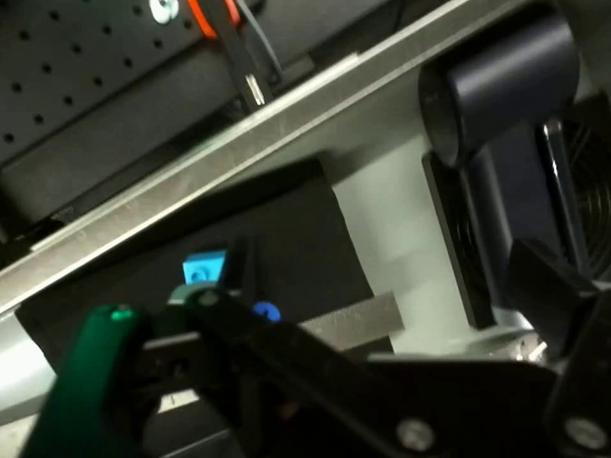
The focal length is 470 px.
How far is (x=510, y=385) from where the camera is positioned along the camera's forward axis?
0.089 metres

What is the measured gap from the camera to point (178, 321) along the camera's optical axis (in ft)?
0.371

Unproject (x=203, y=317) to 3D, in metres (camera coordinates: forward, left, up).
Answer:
(0.107, 0.024, -0.020)

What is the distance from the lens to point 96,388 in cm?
8.3

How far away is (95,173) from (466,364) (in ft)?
1.062

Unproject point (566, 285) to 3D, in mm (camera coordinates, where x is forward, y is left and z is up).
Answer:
(128, -71, -15)

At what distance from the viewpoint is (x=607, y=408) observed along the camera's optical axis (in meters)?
0.073

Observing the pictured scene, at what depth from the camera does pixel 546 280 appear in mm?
137

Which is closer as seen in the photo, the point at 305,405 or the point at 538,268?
the point at 305,405

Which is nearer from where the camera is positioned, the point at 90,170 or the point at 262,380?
the point at 262,380

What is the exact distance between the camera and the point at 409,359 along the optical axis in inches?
3.82

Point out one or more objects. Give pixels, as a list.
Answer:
- block [204, 266]

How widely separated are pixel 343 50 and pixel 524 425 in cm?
33.3

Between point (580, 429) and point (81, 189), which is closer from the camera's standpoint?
point (580, 429)

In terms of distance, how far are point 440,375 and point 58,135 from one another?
1.121 feet

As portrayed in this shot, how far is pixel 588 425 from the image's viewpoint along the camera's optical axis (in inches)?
2.72

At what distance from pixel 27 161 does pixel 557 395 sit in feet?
1.225

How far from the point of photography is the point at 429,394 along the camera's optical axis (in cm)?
8.5
